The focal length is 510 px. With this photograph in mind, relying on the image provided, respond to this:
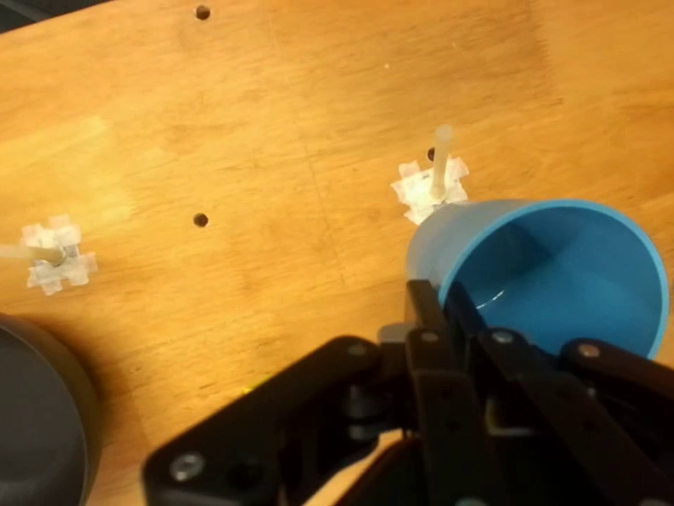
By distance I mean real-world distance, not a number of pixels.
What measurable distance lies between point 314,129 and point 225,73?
0.223 feet

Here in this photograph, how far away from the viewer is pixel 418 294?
155 mm

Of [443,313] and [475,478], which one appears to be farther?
[443,313]

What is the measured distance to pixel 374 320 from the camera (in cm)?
34.5

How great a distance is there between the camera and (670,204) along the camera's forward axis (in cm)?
33.6

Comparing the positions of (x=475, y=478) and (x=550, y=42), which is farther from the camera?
(x=550, y=42)

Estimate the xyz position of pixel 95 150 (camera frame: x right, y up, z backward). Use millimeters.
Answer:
(-159, 67, -341)

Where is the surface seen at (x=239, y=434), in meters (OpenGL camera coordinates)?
(-0.018, -0.033, -0.092)

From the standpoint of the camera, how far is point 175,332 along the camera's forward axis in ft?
1.140

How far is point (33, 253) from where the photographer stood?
0.326m

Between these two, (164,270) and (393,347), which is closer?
(393,347)

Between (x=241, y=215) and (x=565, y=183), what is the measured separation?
0.214 m

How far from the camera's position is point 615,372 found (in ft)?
0.365

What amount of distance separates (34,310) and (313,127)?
0.224 metres

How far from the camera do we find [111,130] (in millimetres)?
340

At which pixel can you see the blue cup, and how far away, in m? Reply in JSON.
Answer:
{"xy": [566, 274], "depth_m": 0.203}

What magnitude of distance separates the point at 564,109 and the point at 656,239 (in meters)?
0.106

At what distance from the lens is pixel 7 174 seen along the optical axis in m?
0.342
